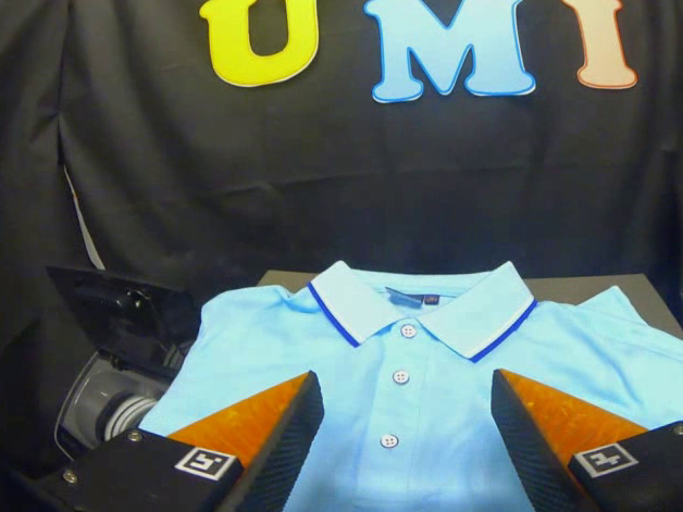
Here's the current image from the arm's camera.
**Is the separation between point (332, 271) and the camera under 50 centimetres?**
yes

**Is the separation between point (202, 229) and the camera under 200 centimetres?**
yes

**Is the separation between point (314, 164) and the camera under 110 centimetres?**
yes

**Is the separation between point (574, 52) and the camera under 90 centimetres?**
yes

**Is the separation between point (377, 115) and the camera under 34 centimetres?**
no

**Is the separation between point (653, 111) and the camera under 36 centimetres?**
no

